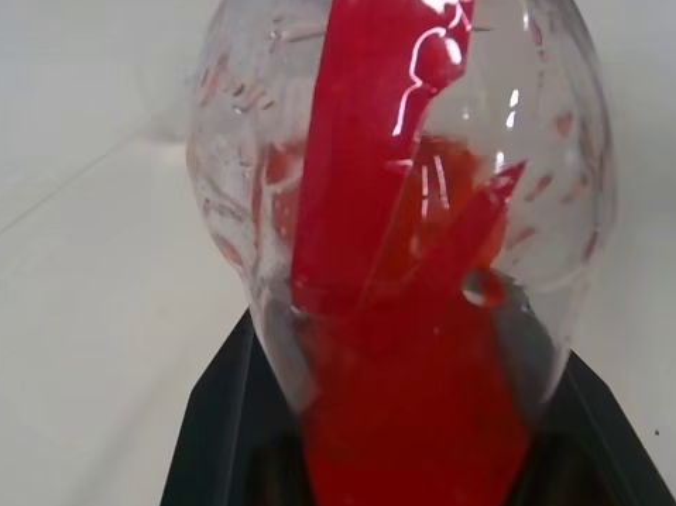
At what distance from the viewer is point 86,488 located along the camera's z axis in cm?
16.3

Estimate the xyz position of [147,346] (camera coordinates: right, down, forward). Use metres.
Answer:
(-0.069, 0.034, 0.202)

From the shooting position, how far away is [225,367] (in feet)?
0.225

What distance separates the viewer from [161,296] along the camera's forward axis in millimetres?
219

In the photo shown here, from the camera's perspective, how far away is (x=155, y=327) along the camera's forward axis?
208 mm

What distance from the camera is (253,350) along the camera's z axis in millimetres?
69

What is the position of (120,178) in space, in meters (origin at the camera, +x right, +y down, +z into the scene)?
(-0.112, -0.039, 0.283)

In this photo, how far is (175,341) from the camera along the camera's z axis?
0.664 ft

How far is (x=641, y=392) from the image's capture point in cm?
18.3

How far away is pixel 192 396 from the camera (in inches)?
2.60

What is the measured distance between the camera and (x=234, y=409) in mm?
63

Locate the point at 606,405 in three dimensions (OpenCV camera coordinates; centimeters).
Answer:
(3.2, 1.8, 6.8)
